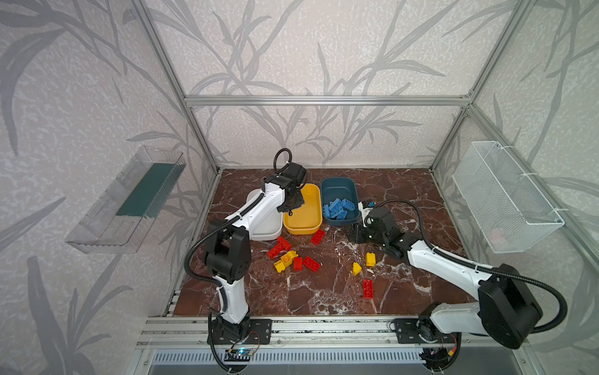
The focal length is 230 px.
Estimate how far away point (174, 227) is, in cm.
93.1
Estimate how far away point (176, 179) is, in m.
0.747
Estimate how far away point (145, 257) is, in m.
0.774
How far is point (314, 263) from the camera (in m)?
0.884
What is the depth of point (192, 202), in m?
1.070
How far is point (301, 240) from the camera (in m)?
0.966
